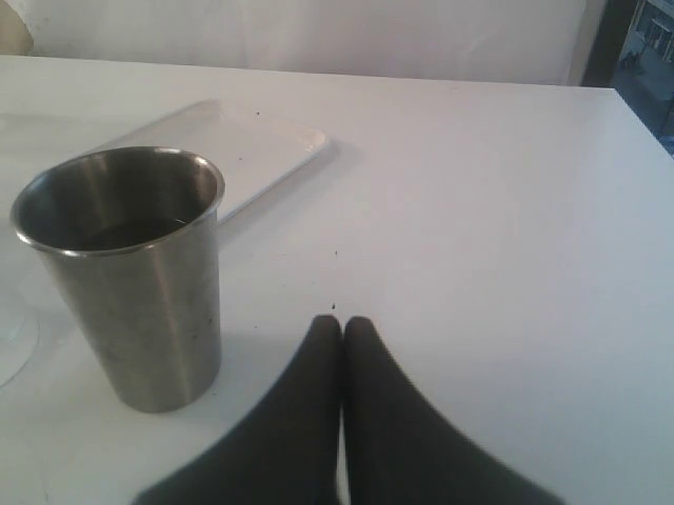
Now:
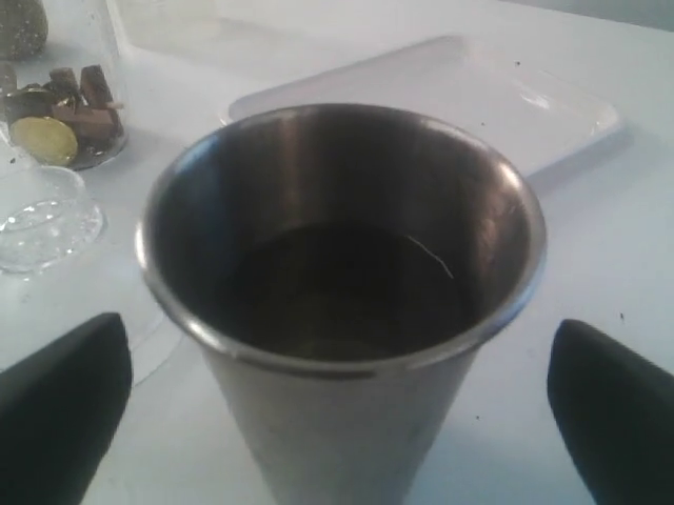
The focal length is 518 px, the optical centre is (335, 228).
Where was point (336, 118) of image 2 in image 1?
[115, 156]
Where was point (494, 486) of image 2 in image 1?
[268, 354]
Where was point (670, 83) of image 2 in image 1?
[359, 111]
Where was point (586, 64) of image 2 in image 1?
[305, 107]
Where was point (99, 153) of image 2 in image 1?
out of view
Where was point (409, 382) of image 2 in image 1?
[171, 252]
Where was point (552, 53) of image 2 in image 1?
[282, 103]
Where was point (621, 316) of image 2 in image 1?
[336, 252]
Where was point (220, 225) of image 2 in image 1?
[57, 227]
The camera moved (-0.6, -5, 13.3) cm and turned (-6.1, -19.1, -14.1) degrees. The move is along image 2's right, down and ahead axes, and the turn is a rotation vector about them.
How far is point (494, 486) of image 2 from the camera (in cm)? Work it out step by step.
In image 1: (268, 354)
Lens distortion: small
Without the rotation = (268, 354) rotated by (6.1, 19.1, 14.1) degrees = (419, 299)
Parallax in y = 299 - 486 = -187 px
Pixels from centre = 299 - 228 = 71 px
Depth = (focal length × move down - pixels from centre × move ahead) / parallax = (518 × (-5) - 71 × 13.3) / (-187) = (-2590 - 944.3) / (-187) = -3534.3 / (-187) = 18.9 cm
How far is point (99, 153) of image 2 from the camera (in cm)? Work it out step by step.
In image 1: out of view, so can't triangulate
Estimated depth ≈ 34.8 cm
